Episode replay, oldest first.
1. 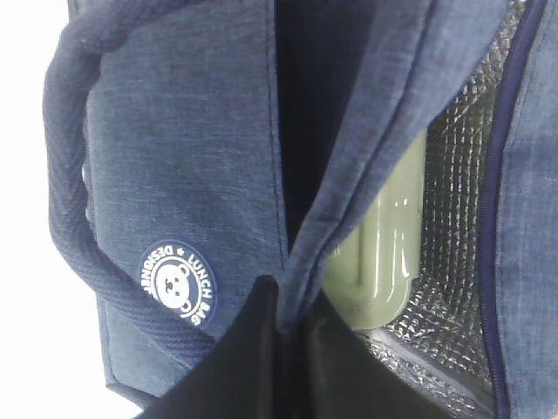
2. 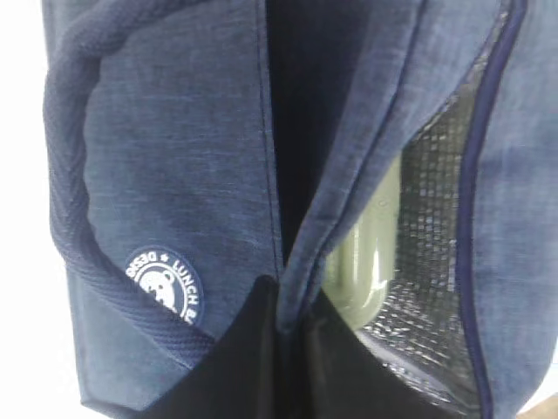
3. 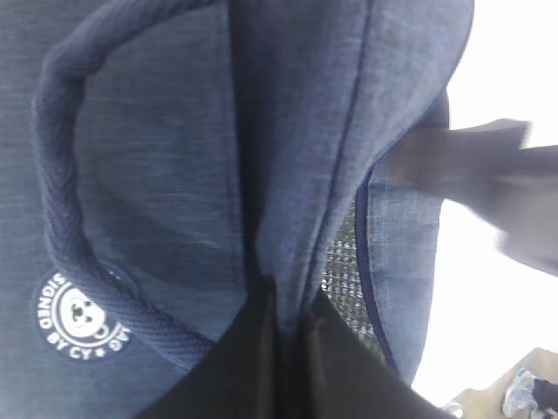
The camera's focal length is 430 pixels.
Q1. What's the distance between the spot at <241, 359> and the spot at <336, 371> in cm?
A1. About 1.7 cm.

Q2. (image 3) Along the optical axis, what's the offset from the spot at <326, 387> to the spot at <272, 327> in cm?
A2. About 2.2 cm.

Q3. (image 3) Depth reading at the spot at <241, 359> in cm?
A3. About 7.8 cm.

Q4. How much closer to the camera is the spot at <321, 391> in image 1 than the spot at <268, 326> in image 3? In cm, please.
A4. 2.1 cm.

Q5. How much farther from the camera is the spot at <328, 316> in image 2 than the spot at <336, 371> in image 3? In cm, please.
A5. 2.1 cm.

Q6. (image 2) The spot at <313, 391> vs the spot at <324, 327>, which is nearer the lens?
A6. The spot at <313, 391>.

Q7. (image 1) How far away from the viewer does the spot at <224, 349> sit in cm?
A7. About 8.1 cm.

